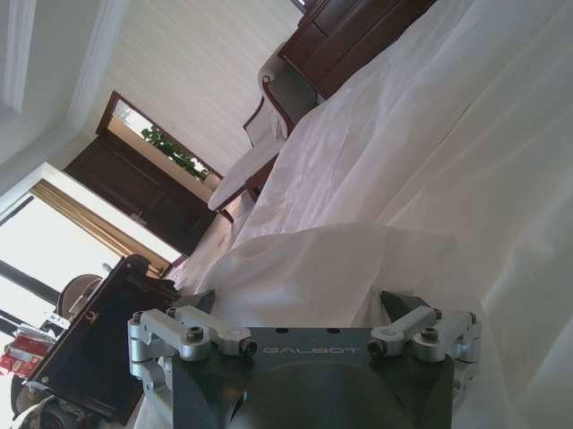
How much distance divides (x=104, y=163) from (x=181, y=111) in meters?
1.356

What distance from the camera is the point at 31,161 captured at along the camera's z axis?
13.623 feet

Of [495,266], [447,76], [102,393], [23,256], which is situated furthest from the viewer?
[23,256]

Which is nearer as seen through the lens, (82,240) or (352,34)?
(352,34)

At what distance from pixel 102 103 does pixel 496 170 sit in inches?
184.91

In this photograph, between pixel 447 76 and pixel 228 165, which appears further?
pixel 228 165

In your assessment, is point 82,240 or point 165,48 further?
point 82,240

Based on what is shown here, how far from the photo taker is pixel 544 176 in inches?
14.94

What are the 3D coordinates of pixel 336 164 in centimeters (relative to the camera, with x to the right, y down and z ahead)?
(13.0, -13.1, 85.7)

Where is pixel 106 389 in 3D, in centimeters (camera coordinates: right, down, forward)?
(-145.0, 142.1, 287.5)

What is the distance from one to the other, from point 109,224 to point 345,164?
15.293 feet

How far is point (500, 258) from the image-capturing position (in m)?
0.370

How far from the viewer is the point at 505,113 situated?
0.485 metres

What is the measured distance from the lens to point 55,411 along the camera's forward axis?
3.099m

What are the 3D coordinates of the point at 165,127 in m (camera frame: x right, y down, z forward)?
(-1.413, -1.088, 4.211)

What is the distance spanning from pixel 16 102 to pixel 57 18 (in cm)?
95.8

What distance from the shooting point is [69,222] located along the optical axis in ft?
15.473

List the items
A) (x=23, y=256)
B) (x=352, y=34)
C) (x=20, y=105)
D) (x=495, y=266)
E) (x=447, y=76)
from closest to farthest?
(x=495, y=266), (x=447, y=76), (x=352, y=34), (x=20, y=105), (x=23, y=256)

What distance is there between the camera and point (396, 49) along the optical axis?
1112 mm

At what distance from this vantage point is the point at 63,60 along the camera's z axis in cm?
344.6

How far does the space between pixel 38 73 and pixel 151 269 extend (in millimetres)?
2620

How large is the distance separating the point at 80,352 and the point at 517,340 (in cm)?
331.6

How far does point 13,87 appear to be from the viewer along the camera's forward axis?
125.28 inches
